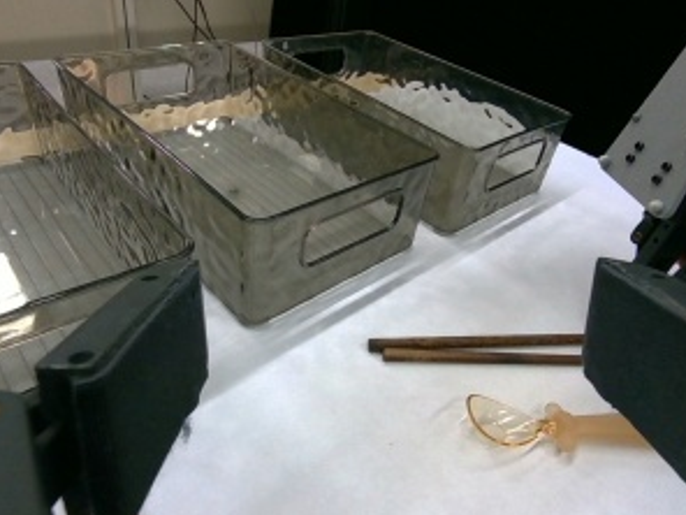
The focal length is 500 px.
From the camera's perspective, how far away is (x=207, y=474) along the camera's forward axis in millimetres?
223

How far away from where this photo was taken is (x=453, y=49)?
1234 millimetres

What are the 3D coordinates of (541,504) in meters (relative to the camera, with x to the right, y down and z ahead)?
(0.091, 0.114, 0.229)

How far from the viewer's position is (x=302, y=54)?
0.524m

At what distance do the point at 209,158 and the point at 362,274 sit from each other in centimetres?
18.8

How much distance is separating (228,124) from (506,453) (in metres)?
0.393

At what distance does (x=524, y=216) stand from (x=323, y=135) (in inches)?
7.41

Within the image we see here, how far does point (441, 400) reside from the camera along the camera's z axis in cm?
27.0

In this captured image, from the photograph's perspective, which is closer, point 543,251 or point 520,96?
point 543,251

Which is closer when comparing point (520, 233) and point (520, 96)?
point (520, 233)

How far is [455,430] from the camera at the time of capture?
0.256 m

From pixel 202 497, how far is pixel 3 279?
0.184m

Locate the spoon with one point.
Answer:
[513,423]

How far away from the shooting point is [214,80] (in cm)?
47.9

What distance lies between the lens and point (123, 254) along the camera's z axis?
0.311 meters

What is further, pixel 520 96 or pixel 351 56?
pixel 351 56

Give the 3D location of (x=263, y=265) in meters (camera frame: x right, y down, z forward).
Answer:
(-0.042, 0.004, 0.268)

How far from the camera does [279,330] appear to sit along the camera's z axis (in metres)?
0.296
